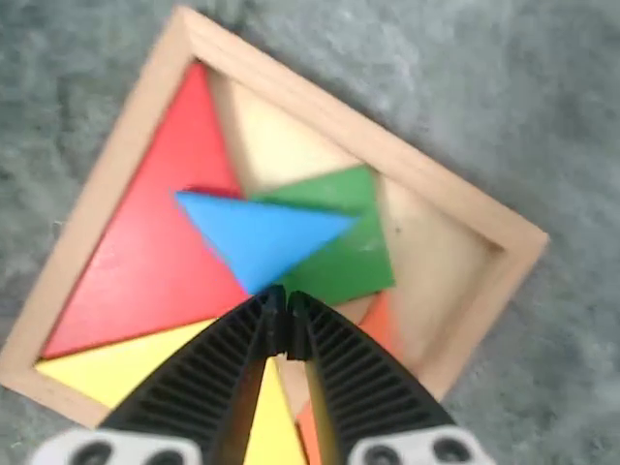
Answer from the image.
the spot at x=128, y=48 depth estimate: 12.4 centimetres
camera-to-spot at x=435, y=358 distance: 13.5 centimetres
Euclidean the spot at x=247, y=331–the spot at x=540, y=118: 10.5 centimetres
distance camera to the spot at x=483, y=158: 13.3 centimetres
the spot at x=540, y=118 z-depth: 13.1 centimetres
the spot at x=247, y=331 camera range: 10.6 centimetres
the spot at x=17, y=394 observed depth: 14.0 centimetres
